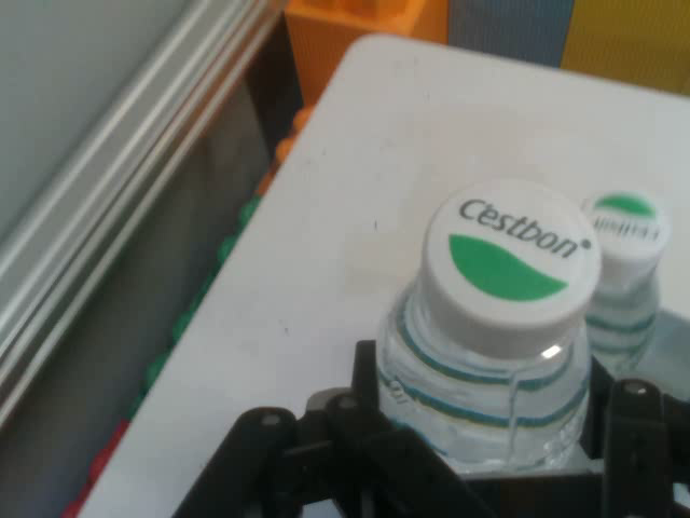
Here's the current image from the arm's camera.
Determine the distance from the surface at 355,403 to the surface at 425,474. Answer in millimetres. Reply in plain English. Measured point to point, the surface at 355,403 and the surface at 425,474 are 34 millimetres apart.
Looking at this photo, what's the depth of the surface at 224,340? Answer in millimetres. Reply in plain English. The surface at 224,340 appears at a camera distance of 436 millimetres.
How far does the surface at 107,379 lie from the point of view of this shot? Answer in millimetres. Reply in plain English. The distance from the camera to the surface at 107,379 is 708 millimetres.
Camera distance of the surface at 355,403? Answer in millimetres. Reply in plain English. The surface at 355,403 has a depth from the camera of 134 millimetres.
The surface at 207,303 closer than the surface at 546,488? No
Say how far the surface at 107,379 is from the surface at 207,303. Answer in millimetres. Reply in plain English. As the crow flies, the surface at 107,379 to the surface at 207,303 is 317 millimetres.
